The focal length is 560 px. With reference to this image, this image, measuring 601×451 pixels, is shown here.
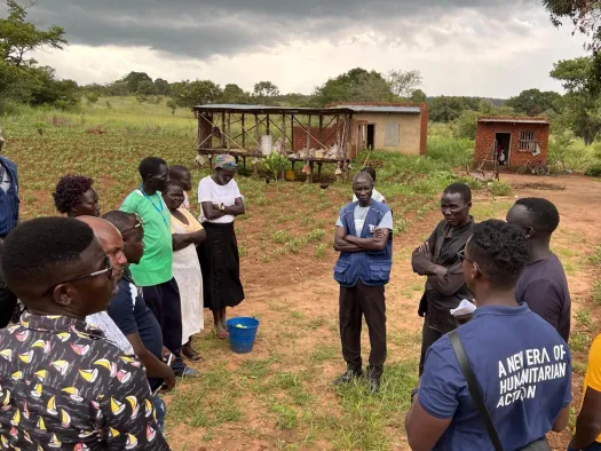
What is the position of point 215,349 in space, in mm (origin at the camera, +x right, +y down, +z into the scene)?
(-794, 1170, 5303)

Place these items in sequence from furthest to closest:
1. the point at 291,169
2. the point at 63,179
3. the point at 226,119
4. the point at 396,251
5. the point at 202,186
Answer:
the point at 226,119, the point at 291,169, the point at 396,251, the point at 202,186, the point at 63,179

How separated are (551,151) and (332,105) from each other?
35.8 feet

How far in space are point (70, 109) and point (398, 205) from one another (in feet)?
110

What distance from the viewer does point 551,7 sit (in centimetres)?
1623

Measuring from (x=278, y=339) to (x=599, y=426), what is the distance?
12.4 feet

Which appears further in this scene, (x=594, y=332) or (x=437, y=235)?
(x=594, y=332)

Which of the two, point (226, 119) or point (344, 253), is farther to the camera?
point (226, 119)

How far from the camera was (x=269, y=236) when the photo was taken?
10.4m

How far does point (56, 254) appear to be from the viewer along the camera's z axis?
1.55 metres

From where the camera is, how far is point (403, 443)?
3.80 metres

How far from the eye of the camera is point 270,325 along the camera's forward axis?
19.8ft

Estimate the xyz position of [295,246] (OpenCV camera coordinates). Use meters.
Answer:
(-0.07, 0.36, 9.57)

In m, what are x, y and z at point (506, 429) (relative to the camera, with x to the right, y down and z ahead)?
(0.65, 0.65, 1.73)

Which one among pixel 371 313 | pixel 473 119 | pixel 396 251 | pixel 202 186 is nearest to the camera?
pixel 371 313

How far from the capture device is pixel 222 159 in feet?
17.6

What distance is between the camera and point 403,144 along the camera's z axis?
1009 inches

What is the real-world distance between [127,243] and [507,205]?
1323cm

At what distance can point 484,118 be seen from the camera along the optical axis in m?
24.6

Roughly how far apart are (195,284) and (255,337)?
3.13 ft

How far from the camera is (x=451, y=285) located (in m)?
3.53

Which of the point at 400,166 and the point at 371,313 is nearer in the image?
the point at 371,313

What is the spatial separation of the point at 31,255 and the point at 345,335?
127 inches
